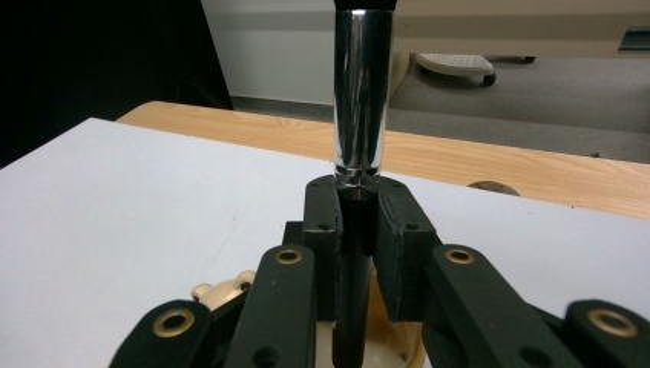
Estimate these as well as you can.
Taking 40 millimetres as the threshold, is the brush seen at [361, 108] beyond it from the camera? yep
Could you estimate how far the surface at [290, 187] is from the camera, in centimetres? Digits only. 31.0
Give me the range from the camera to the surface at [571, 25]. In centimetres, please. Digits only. 103.7
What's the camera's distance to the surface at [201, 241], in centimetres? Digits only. 27.4
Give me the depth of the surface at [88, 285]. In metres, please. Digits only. 0.255
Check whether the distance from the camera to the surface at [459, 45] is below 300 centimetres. yep
